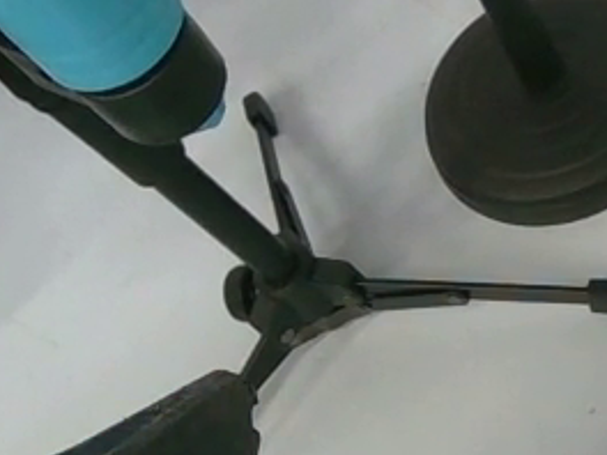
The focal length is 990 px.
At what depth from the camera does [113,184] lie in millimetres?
501

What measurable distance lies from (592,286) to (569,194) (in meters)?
0.042

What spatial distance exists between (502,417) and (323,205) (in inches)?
5.17

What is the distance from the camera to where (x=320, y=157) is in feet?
1.460

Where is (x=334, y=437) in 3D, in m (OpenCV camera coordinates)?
(0.012, 0.078, 0.373)

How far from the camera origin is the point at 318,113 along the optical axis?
0.458m

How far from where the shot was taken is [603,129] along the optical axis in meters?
0.362

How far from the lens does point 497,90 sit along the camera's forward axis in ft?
1.285

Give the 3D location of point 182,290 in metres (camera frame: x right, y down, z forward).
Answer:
(-0.049, 0.028, 0.446)

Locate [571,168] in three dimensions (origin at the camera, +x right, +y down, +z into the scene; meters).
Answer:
(0.100, -0.022, 0.363)

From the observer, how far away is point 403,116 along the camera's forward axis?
43.3 cm

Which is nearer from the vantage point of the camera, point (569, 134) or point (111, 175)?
point (569, 134)

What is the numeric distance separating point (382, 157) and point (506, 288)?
9.4cm

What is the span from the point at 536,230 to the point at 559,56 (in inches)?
2.65

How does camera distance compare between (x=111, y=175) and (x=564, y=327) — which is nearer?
(x=564, y=327)

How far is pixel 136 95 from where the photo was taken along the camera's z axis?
222mm

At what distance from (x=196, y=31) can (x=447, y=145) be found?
7.42 inches

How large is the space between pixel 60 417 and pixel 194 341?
0.066m

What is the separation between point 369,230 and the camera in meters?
0.412

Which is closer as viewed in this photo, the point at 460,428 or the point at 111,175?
the point at 460,428

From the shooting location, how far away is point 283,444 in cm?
38.4
